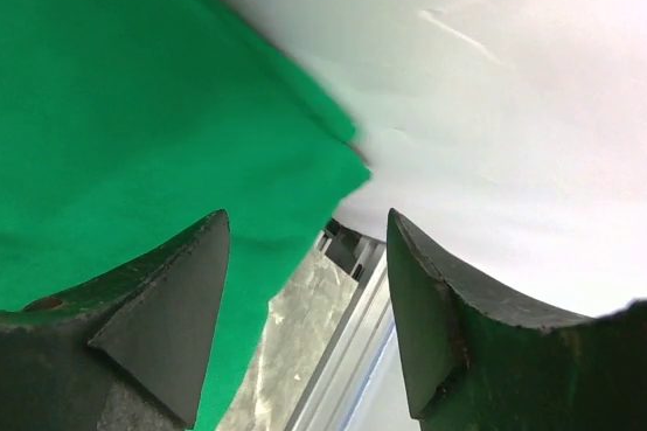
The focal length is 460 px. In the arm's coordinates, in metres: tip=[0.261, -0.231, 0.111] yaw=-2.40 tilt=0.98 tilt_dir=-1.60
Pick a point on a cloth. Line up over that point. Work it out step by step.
Cloth: pixel (115, 110)
Going straight down, the gripper lands at: (208, 189)
Error right in the image: about -0.036 m
Error up in the image: about 0.036 m
Image right, in the arm's axes = (cos(yaw), sin(yaw)) = (cos(-2.40), sin(-2.40)) = (-0.737, -0.675)
Image up, in the arm's axes = (-sin(yaw), cos(yaw)) = (0.675, -0.737)
Move = error right * image right + error up * image up = -0.036 * (-0.737, -0.675) + 0.036 * (0.675, -0.737) = (0.051, -0.002) m
Target = tip + move = (0.261, -0.231) + (0.051, -0.002) = (0.312, -0.233) m
Length of the move = sqrt(0.051^2 + (-0.002)^2) = 0.051 m
Lined up to begin with (within 0.02 m)? 0.051 >= 0.02, so no
